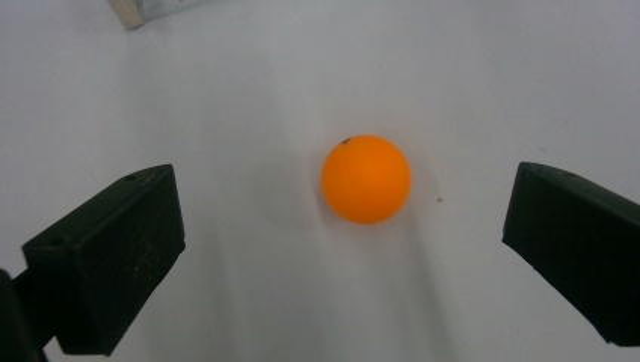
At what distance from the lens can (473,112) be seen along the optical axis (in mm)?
171

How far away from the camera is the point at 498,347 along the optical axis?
0.157 meters

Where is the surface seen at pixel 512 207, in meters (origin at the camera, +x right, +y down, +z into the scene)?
(0.050, 0.007, 0.085)

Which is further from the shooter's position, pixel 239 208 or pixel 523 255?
pixel 239 208

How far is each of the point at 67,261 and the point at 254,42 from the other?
15.7 cm

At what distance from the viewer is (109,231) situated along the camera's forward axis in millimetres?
61

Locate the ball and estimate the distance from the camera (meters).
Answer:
(366, 180), 0.135 meters

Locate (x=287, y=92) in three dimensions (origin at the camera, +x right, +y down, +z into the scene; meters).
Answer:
(-0.017, -0.048, 0.178)

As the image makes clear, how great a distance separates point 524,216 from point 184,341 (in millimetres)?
163

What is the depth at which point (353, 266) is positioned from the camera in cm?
16.5

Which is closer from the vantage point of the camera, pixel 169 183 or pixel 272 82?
pixel 169 183

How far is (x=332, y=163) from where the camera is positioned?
14.2 centimetres

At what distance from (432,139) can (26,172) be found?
22.2 centimetres

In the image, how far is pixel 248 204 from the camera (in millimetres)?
172

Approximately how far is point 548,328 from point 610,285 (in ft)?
0.393

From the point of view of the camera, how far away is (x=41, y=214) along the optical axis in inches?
6.97

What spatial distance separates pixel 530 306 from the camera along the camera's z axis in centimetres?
15.8

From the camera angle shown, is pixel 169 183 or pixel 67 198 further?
pixel 67 198
